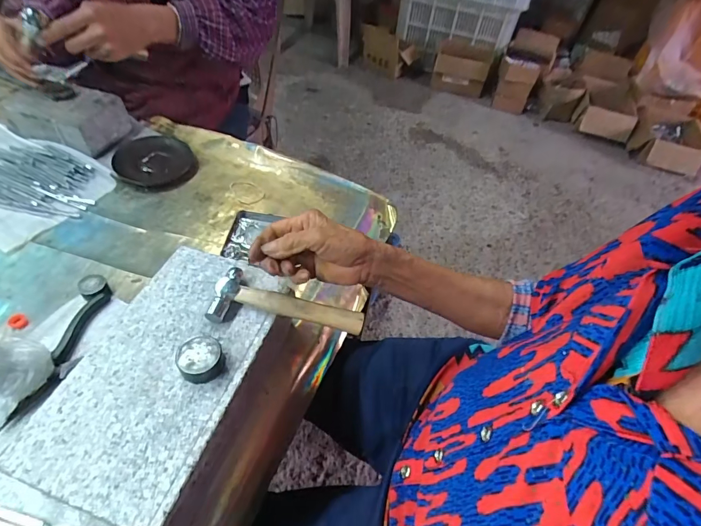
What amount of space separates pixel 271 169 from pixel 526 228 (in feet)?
3.52

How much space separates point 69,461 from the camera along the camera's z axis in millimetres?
300

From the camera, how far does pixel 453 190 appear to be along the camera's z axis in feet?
4.92

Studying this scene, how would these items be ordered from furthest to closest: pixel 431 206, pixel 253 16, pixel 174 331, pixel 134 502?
pixel 431 206 → pixel 253 16 → pixel 174 331 → pixel 134 502

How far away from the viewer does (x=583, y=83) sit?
1946 millimetres

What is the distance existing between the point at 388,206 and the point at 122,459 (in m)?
0.47

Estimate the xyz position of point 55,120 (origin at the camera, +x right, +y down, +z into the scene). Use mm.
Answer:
(-478, -231, 632)

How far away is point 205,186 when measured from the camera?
634mm

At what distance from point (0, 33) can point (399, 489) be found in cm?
85.4

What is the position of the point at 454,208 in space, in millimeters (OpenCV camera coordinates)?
(382, -199, 1436)

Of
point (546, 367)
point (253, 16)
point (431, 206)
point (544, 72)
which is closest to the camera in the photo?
point (546, 367)

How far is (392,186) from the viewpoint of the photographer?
4.910ft

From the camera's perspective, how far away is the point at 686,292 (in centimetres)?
16.4

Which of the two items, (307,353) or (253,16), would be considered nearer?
(307,353)

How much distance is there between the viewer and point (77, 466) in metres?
0.30

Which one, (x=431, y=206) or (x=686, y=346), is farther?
(x=431, y=206)

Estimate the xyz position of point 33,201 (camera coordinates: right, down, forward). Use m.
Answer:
(-0.472, -0.091, 0.583)

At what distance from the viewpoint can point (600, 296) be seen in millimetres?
277

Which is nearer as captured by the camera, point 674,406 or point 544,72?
point 674,406

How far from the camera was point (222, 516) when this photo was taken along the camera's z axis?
366mm

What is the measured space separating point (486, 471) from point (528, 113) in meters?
2.01

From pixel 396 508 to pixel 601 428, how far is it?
235 millimetres

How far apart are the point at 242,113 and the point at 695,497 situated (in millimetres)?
1007
